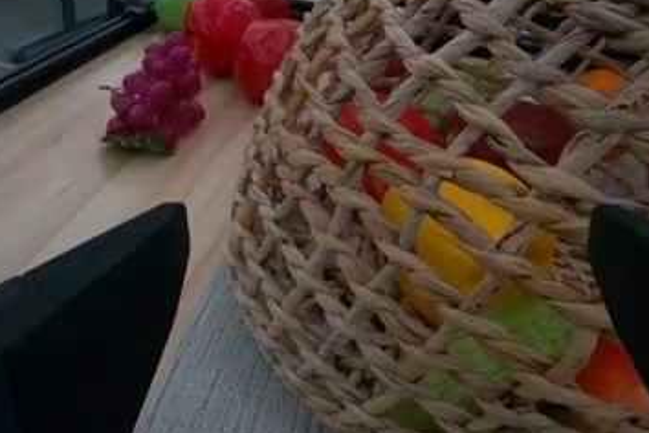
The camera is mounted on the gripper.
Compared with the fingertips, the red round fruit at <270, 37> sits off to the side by 8 centimetres to the left.
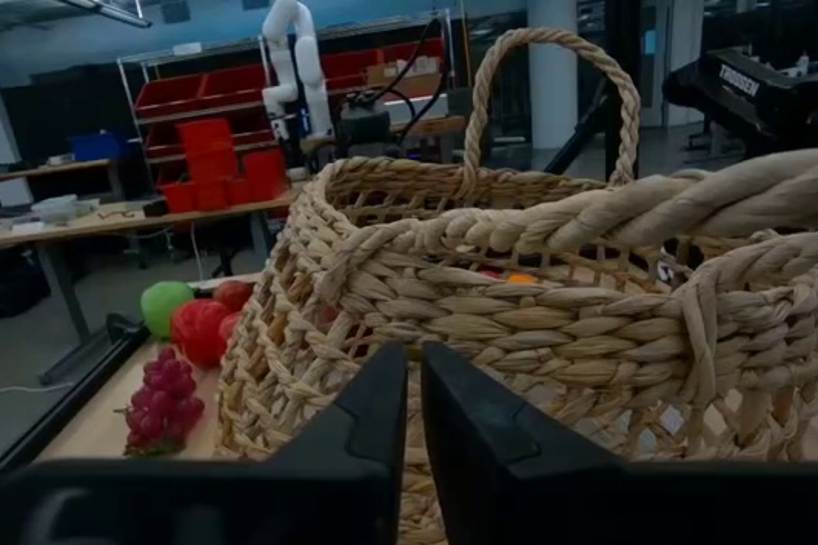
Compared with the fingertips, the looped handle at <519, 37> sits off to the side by 10 centimetres to the right.
